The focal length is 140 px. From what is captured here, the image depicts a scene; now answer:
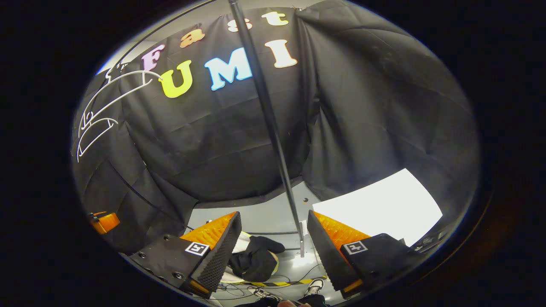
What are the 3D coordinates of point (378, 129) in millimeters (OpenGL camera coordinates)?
(552, 162, -562)

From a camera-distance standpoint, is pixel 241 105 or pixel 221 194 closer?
pixel 241 105

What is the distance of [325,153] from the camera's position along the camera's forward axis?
3.342 feet

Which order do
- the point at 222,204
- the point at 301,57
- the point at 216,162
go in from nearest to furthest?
the point at 301,57 → the point at 216,162 → the point at 222,204

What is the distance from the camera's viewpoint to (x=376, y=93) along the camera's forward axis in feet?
1.537

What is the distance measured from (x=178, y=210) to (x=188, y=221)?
0.570 ft

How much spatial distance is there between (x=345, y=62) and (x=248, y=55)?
70.7cm

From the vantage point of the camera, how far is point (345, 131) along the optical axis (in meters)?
0.748

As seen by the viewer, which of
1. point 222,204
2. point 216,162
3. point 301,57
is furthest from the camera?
point 222,204

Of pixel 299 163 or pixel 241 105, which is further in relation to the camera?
pixel 299 163

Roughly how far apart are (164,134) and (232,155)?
0.605m

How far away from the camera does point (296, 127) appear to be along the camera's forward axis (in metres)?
1.010

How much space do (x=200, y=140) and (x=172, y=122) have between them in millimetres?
286

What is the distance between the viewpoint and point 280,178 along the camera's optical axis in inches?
48.59

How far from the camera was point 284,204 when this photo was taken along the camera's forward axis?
114.9cm

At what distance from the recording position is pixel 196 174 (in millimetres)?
996

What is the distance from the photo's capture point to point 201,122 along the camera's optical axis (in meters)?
0.849

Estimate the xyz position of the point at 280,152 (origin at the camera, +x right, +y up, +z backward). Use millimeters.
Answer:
(12, 10, -265)

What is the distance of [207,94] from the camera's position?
2.541ft

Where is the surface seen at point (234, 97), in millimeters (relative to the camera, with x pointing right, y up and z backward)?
(-267, 452, -815)

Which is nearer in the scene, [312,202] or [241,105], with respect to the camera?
[241,105]

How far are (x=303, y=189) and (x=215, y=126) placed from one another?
38.97 inches

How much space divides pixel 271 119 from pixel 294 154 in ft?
3.170
